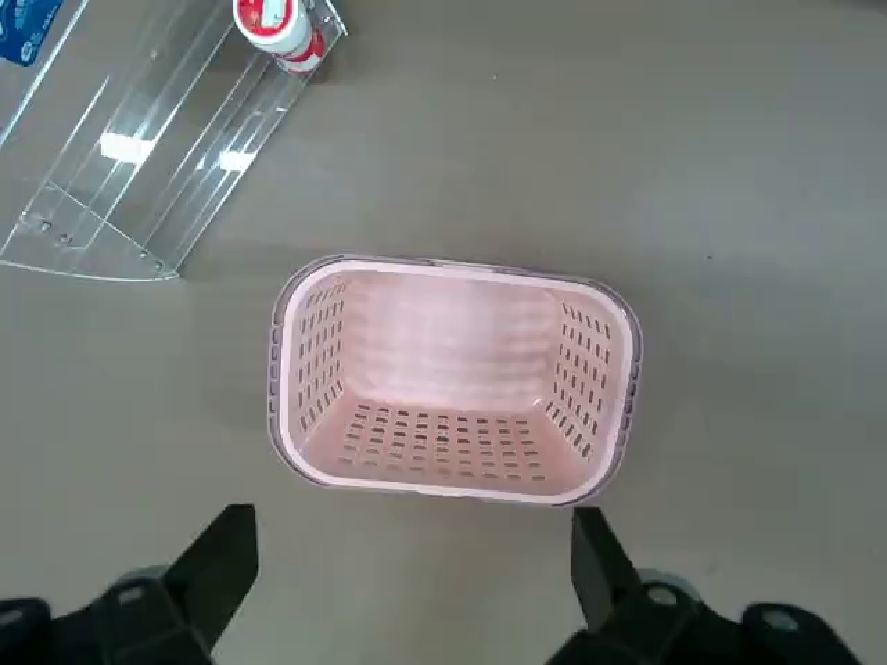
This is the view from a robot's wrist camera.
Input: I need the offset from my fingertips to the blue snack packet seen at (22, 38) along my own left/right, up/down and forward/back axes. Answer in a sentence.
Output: I can touch the blue snack packet seen at (22, 38) with my fingertips by moving 26.6 centimetres to the left, 21.9 centimetres up and 21.2 centimetres forward.
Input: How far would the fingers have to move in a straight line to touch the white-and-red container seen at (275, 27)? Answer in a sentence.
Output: The separation between the fingertips and the white-and-red container seen at (275, 27) measures 42.6 centimetres.
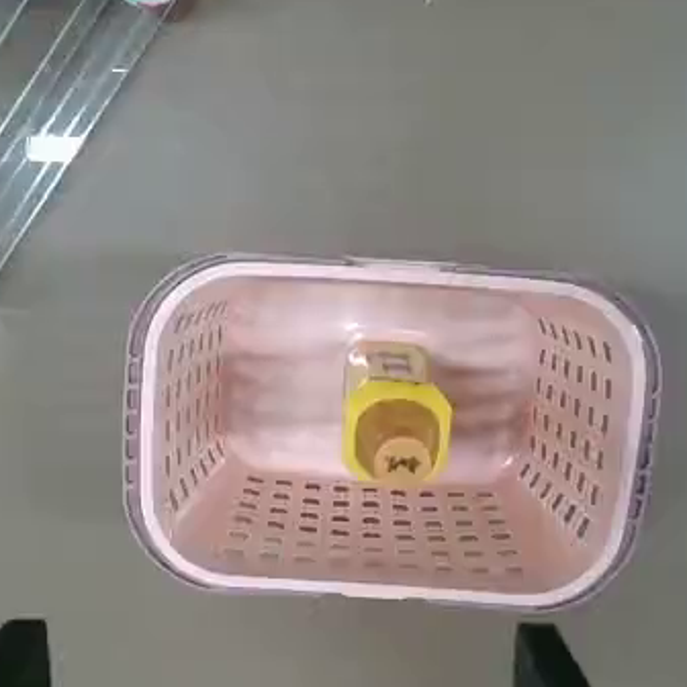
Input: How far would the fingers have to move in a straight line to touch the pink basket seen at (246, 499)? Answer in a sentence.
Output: The separation between the fingertips and the pink basket seen at (246, 499) measures 42.3 centimetres.
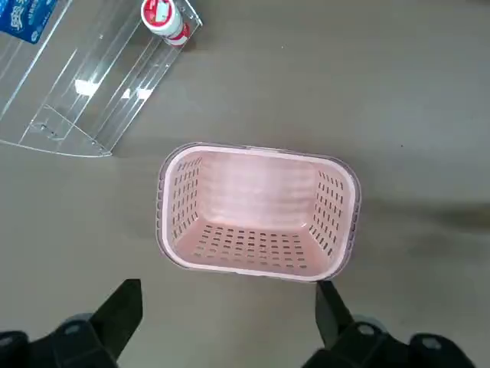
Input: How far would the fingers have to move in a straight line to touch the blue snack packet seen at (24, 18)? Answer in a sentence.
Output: The separation between the fingertips and the blue snack packet seen at (24, 18) measures 40.0 centimetres.
